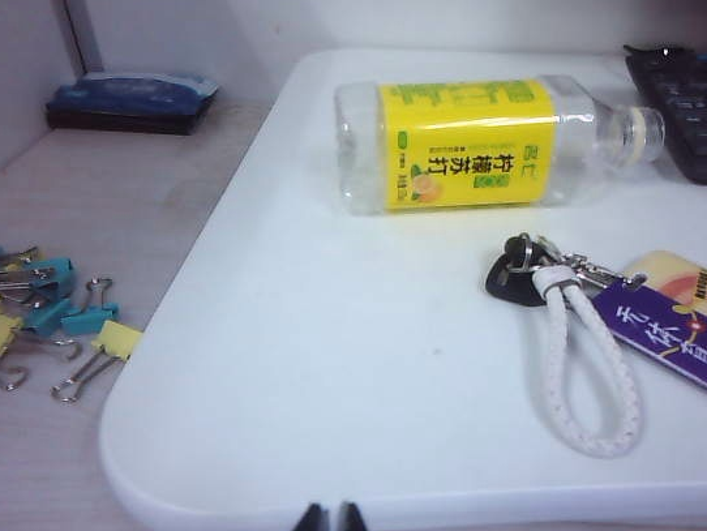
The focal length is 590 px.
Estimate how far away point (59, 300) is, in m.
0.331
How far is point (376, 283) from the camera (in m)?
0.268
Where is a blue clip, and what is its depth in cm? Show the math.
Position in the image: (42, 321)
Edge pixels: (33, 330), (64, 299)
Span in pixels = √((64 − 33)² + (330 − 299)²) = 44 px
True span ≈ 2.3 cm
Distance = focal length × true span / span in pixels = 590 × 2.3 / 44 = 30.8 cm
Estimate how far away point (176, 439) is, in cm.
20.0
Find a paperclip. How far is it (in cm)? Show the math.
Position in the image: (115, 343)
Edge pixels: (67, 402), (127, 327)
Span in pixels = √((127 − 67)² + (402 − 327)²) = 96 px
True span ≈ 4.8 cm
Distance = focal length × true span / span in pixels = 590 × 4.8 / 96 = 29.5 cm
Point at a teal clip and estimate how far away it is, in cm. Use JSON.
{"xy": [89, 320], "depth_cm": 32.1}
